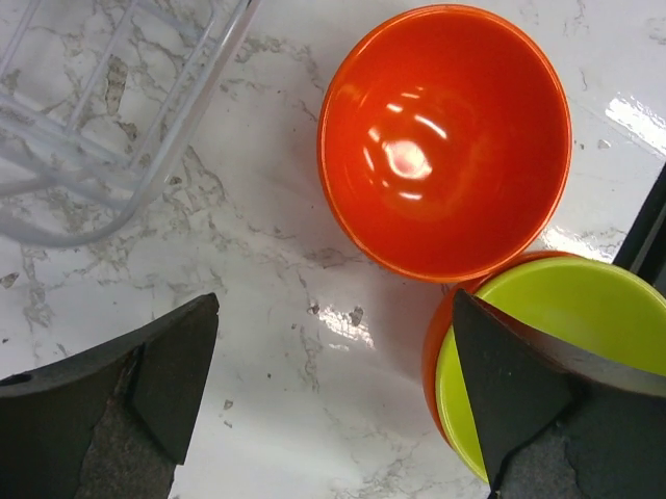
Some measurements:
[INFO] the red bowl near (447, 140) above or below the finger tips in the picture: Above.
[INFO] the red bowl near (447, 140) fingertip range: 10.6 cm.
